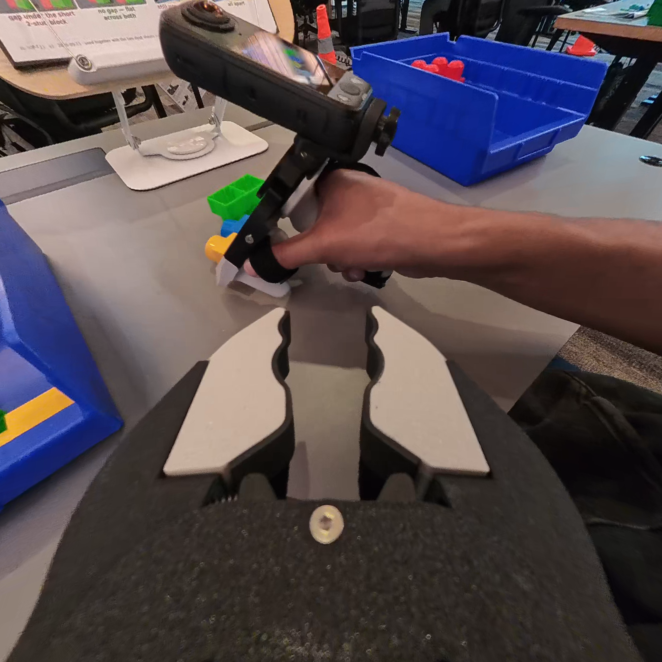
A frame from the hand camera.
**Question:** Which one is more in the foreground, the white stand at (186,154) or the yellow block at (217,245)?
**Answer:** The yellow block

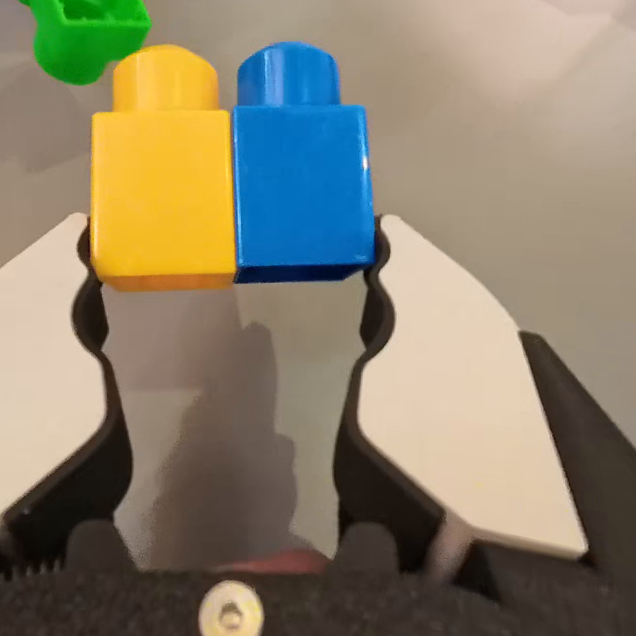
**Question:** Which one is more in the foreground, the grey worktop at (557,106) or the yellow block at (163,187)?
**Answer:** The yellow block

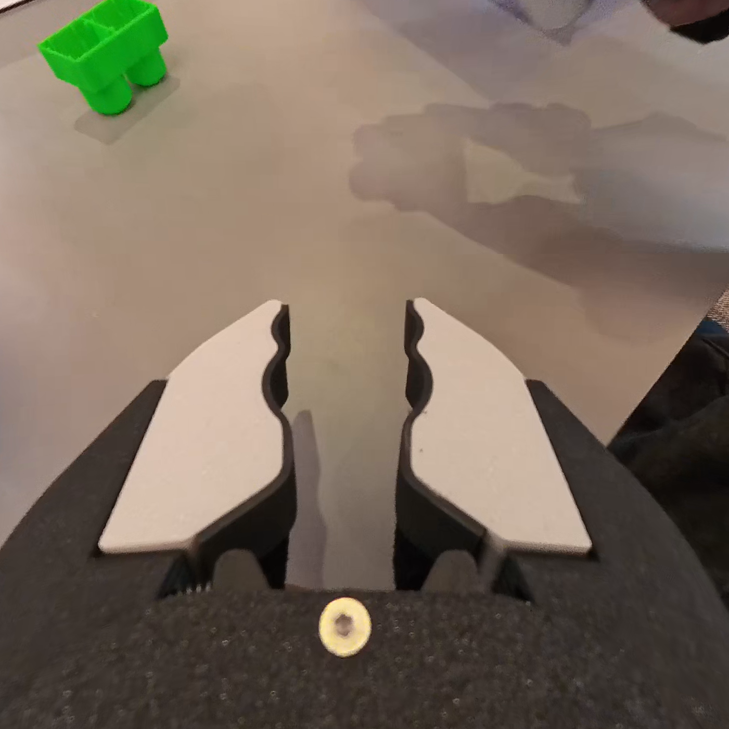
**Question:** Which one is more in the foreground, the surface at (211,97) or the green block at (106,62)?
**Answer:** The green block at (106,62)

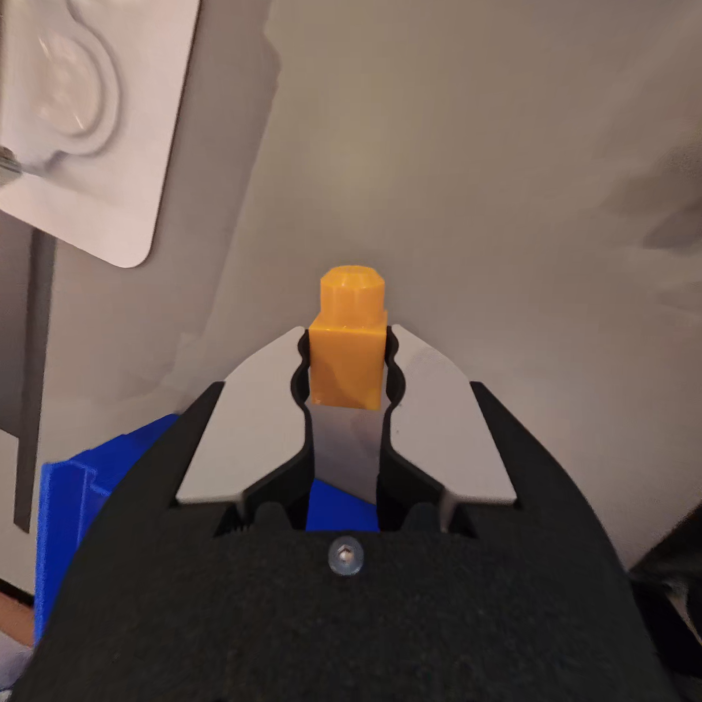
**Question:** Which one is more in the foreground, the single orange block at (345,364) or the grey table at (494,171)?
**Answer:** The single orange block

